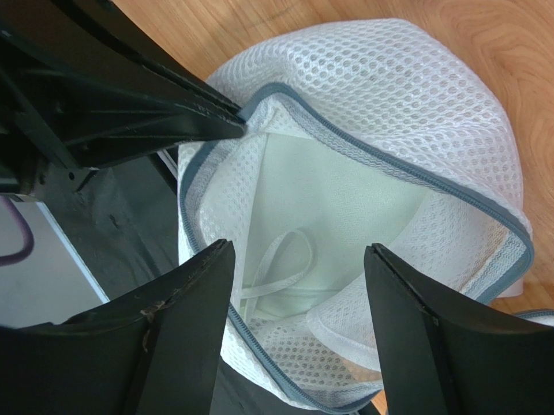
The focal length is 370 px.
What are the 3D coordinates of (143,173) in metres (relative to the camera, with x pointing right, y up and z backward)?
(-0.097, 0.025, -0.276)

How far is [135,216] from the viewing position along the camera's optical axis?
287 millimetres

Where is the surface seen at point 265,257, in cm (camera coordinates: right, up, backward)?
(-0.6, -2.6, -19.5)

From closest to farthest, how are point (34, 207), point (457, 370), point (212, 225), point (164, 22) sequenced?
point (457, 370)
point (212, 225)
point (164, 22)
point (34, 207)

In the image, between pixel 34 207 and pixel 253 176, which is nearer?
pixel 253 176

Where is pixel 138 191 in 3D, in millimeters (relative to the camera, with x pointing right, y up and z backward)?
(-102, 12, -282)

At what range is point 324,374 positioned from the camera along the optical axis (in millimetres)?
173

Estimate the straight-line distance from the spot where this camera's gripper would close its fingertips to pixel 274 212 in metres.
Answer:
0.050

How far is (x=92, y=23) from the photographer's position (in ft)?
0.425

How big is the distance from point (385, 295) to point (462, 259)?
67 millimetres

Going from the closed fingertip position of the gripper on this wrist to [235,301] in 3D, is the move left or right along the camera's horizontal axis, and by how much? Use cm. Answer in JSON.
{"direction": "left", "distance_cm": 2.9}

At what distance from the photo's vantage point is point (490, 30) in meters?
0.168

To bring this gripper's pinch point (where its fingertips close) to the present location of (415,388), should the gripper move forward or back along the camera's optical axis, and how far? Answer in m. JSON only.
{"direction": "back", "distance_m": 0.068}

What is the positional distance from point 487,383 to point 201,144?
0.542 ft

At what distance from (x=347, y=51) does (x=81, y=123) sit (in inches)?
4.46

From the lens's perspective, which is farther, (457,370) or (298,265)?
(298,265)

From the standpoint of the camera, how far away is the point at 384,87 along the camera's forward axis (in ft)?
0.483

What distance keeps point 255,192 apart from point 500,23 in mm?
142

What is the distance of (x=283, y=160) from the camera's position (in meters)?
0.194

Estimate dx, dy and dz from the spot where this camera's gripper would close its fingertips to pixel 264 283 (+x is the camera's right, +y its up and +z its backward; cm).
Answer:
(-1.4, -2.3, -4.4)

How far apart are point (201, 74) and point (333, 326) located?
0.175 metres

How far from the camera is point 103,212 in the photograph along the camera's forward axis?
299 mm

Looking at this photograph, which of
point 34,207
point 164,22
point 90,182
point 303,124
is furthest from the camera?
point 34,207

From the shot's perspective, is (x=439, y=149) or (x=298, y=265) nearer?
(x=439, y=149)

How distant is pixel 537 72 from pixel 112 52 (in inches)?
7.10

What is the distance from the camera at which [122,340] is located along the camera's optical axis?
6.2 centimetres

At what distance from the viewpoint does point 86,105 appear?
154mm
